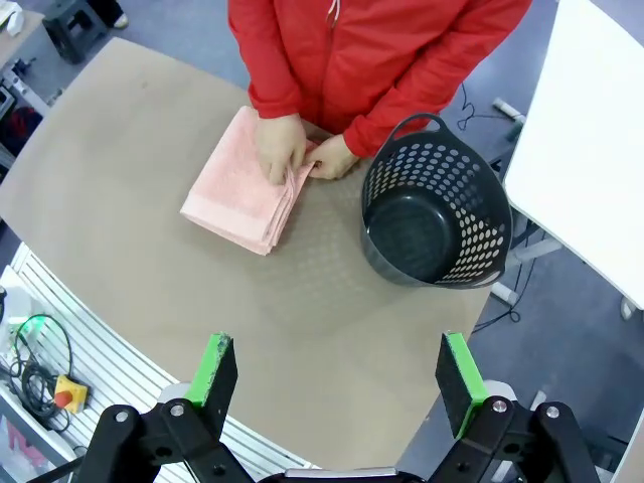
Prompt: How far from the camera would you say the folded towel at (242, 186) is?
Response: 66.0 cm.

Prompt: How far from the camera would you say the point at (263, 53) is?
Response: 55.4 cm.

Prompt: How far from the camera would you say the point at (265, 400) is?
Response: 64.2 cm.

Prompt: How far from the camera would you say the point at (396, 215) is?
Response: 71.1 cm.

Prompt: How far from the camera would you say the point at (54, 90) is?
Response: 179.9 cm.

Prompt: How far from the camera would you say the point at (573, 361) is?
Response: 155.2 cm.

